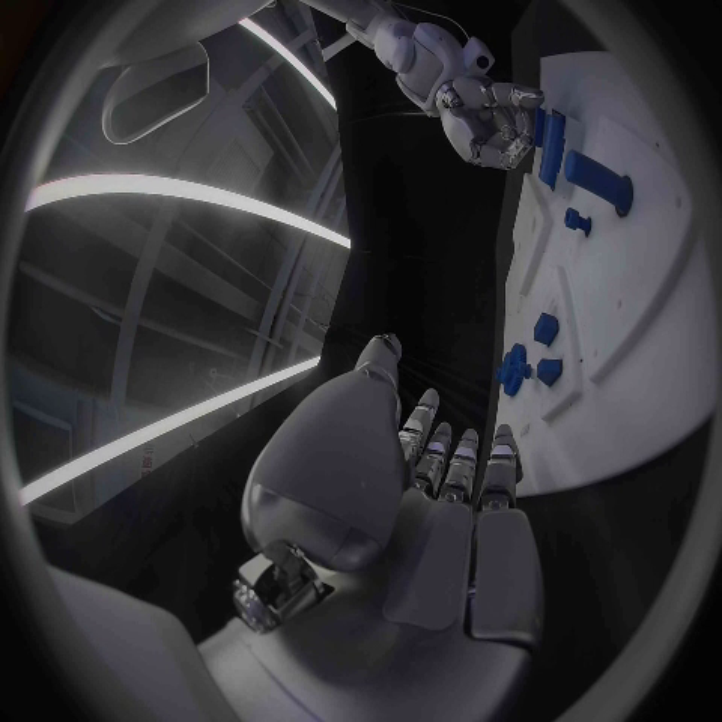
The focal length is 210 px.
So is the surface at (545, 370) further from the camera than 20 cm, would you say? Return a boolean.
false

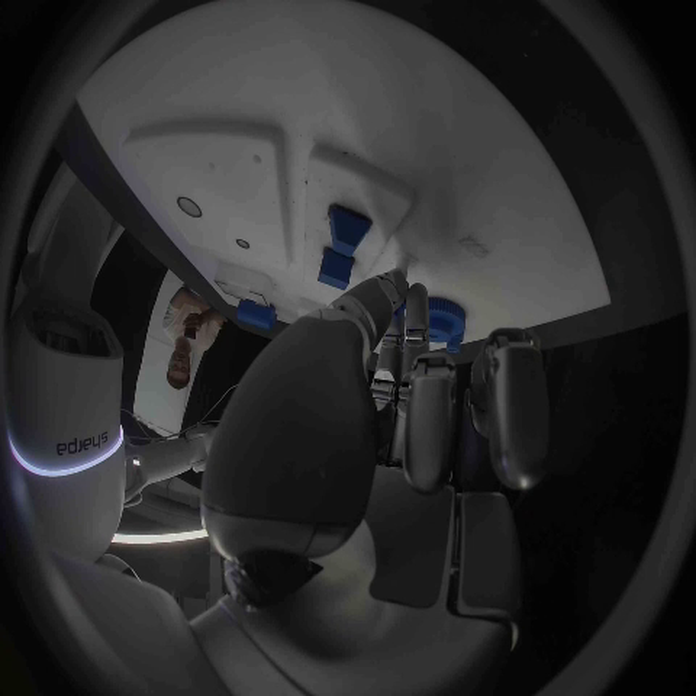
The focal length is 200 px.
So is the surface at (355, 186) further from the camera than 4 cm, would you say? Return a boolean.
true

